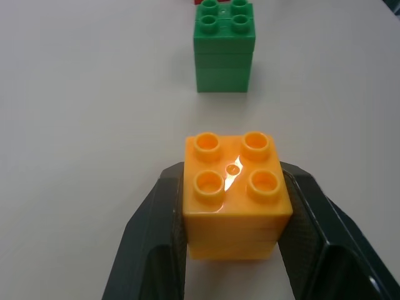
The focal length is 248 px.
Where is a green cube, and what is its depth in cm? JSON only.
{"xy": [224, 45], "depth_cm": 12.8}
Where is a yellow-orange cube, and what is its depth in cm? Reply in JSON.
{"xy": [236, 193], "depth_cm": 7.3}
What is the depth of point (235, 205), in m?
0.071
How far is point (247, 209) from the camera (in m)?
0.070
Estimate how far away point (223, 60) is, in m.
0.136
